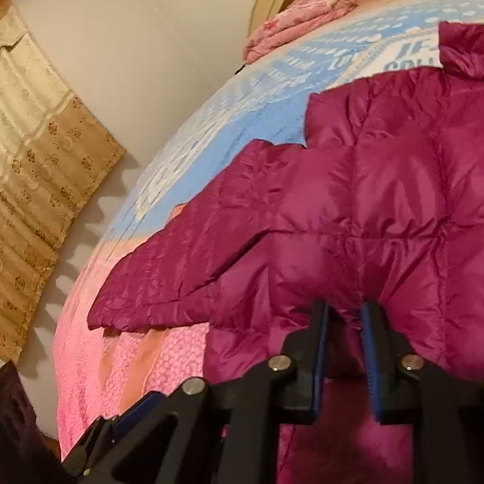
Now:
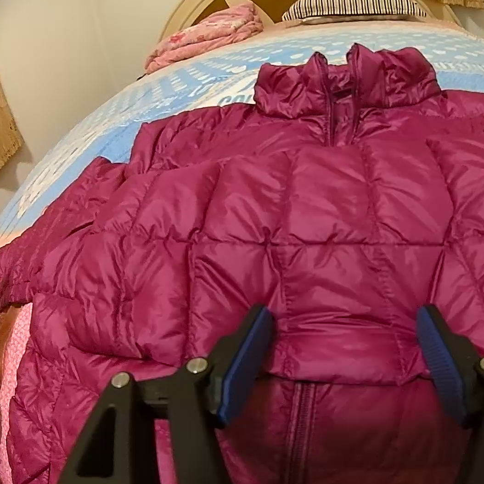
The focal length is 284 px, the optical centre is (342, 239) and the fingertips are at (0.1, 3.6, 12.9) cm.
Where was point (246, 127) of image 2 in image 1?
[457, 94]
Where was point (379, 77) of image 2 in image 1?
out of view
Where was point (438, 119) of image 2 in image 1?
out of view
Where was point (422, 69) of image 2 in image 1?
out of view
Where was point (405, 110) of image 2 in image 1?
out of view
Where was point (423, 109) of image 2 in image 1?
out of view
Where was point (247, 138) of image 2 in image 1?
[475, 107]
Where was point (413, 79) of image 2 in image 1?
out of view
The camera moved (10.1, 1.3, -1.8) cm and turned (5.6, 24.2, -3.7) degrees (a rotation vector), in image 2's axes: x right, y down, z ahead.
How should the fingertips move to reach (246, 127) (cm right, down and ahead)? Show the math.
In image 1: (457, 94)
Lens distortion: too large to triangulate
Estimated depth: about 24.0 cm
Right of the camera: about -9.0 cm
Down from the camera: about -10.5 cm
Offset = (right, down, depth) - fingertips = (-9.0, -10.5, 24.0) - (0.1, 3.6, 12.9) = (-9.1, -14.1, 11.1) cm
Between the fingers? no
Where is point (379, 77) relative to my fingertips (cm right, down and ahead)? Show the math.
In image 1: out of view, so can't triangulate
Estimated depth: about 21.3 cm
Right of the camera: about 3.2 cm
Down from the camera: about -13.9 cm
Offset = (right, down, depth) - fingertips = (3.2, -13.9, 21.3) - (0.1, 3.6, 12.9) = (3.1, -17.5, 8.4) cm
Between the fingers? no
